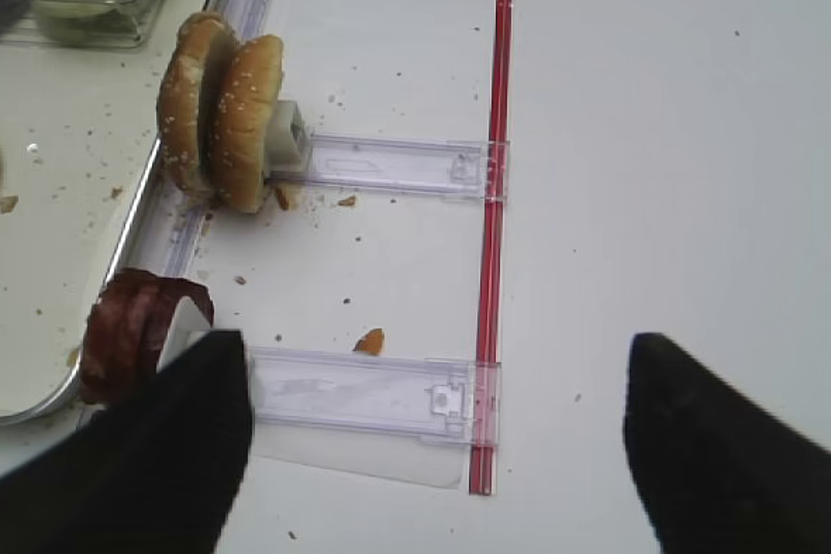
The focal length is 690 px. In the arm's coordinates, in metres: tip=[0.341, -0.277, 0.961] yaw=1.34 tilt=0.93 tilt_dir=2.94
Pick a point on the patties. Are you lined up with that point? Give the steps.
Patties: pixel (133, 331)
Where the gripper would land if it went straight down: (453, 526)
Gap right in the picture ≈ -0.128 m
Gap up in the picture ≈ 0.064 m
Picture right, in the arm's axes = (cos(yaw), sin(yaw)) = (cos(1.34), sin(1.34)) = (0.229, 0.973)
Picture up, in the arm's axes = (-sin(yaw), cos(yaw)) = (-0.973, 0.229)
Move = gap right * picture right + gap up * picture up = -0.128 * (0.229, 0.973) + 0.064 * (-0.973, 0.229) = (-0.092, -0.110) m
Target = tip + move = (0.341, -0.277) + (-0.092, -0.110) = (0.249, -0.387) m
Distance to move = sqrt((-0.092)^2 + (-0.110)^2) = 0.143 m
Lined up (within 0.02 m)? 0.143 >= 0.02, so no
